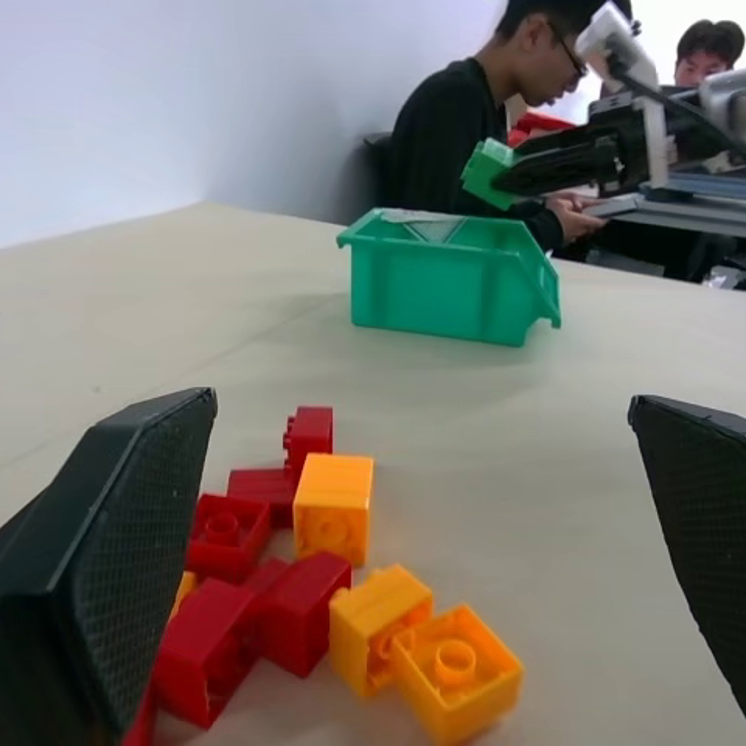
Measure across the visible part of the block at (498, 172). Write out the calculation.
Real span ≈ 4.2 cm
Edge pixels: (483, 200), (511, 150)
Apparent span = √((511 - 483)² + (200 - 150)²) = 57 px
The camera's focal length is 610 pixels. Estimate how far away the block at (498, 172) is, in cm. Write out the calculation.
Depth = focal length · real span / apparent span = 610 · 4.2 / 57 = 44.9 cm
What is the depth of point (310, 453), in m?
0.270
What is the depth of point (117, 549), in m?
0.065
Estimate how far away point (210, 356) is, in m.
0.426
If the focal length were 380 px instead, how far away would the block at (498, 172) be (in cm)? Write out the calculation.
Depth = focal length · real span / apparent span = 380 · 4.2 / 57 = 28.0 cm
